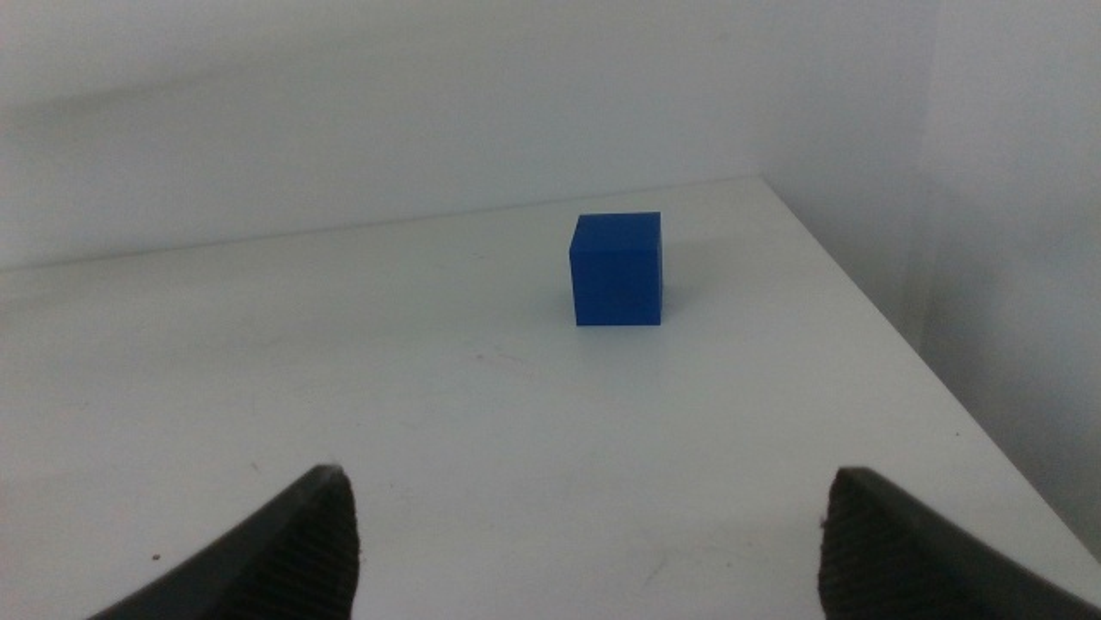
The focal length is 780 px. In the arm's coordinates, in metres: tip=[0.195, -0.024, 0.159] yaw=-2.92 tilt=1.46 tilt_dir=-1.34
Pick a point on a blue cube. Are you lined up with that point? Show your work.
Blue cube: at (615, 269)
Where the gripper would land if lowered vertically: below the picture
Offset right in the picture: about 0.021 m
Offset up in the picture: about 0.306 m
Picture right, in the arm's axes = (cos(yaw), sin(yaw)) = (cos(-2.92), sin(-2.92)) = (-0.976, -0.220)
Picture up, in the arm's axes = (-sin(yaw), cos(yaw)) = (0.220, -0.976)
Move = offset right * picture right + offset up * picture up = 0.021 * (-0.976, -0.220) + 0.306 * (0.220, -0.976) = (0.047, -0.303) m
New position = tip + move = (0.195, -0.024) + (0.047, -0.303) = (0.242, -0.327) m
Length of the move = sqrt(0.047^2 + (-0.303)^2) = 0.307 m
Lined up (within 0.02 m)? 0.307 >= 0.02, so no
